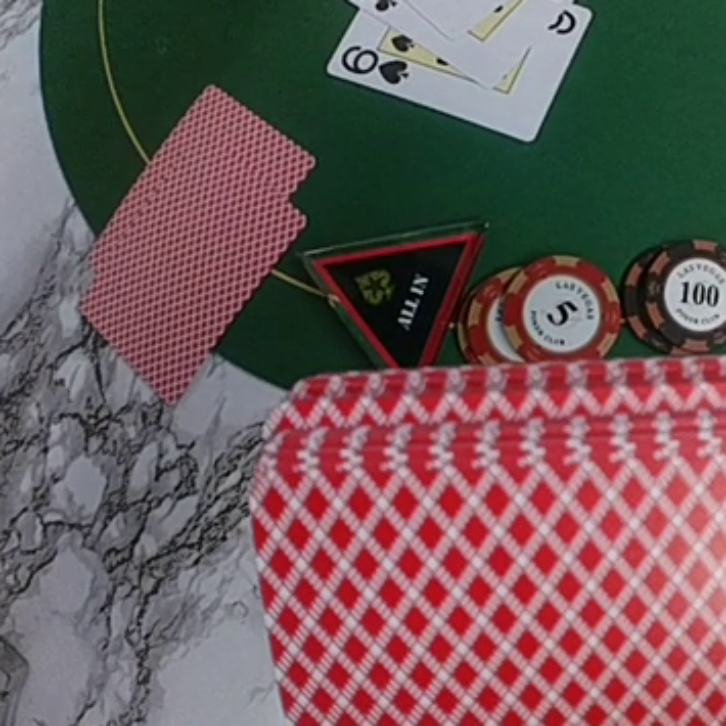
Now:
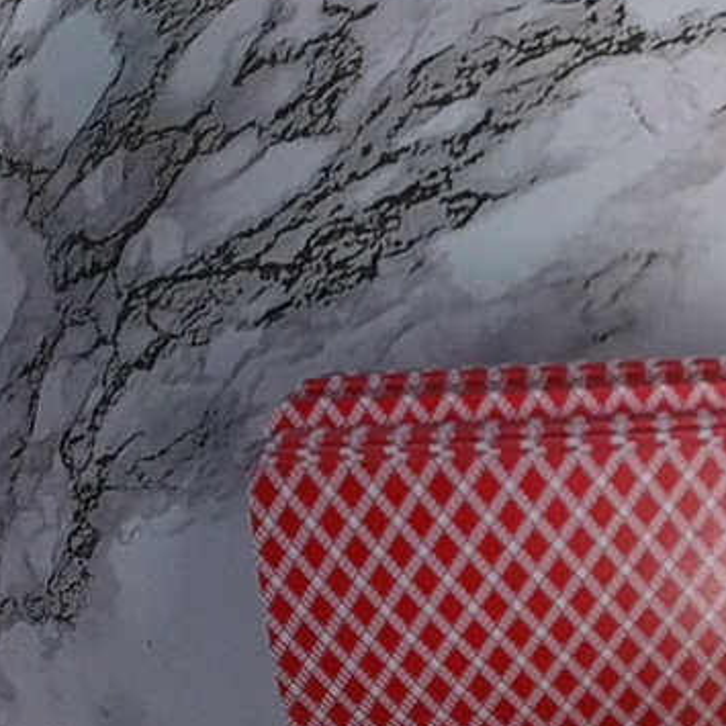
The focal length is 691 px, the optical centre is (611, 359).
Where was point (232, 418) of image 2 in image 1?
[193, 602]
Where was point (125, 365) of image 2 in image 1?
[146, 594]
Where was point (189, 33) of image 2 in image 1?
[131, 463]
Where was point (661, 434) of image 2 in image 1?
moved
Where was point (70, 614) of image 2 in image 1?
[143, 715]
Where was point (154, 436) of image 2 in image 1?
[165, 619]
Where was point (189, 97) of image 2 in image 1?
[139, 488]
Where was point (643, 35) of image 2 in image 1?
hidden
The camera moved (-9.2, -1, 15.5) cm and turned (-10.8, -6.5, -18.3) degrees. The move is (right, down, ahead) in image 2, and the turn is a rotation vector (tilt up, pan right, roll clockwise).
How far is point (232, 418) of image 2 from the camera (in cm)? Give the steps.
Same point in image 1: (193, 602)
Lens distortion: too large to triangulate
Depth ≈ 9.2 cm
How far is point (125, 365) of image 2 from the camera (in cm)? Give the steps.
Same point in image 1: (146, 594)
Lens distortion: too large to triangulate
Depth ≈ 9.1 cm
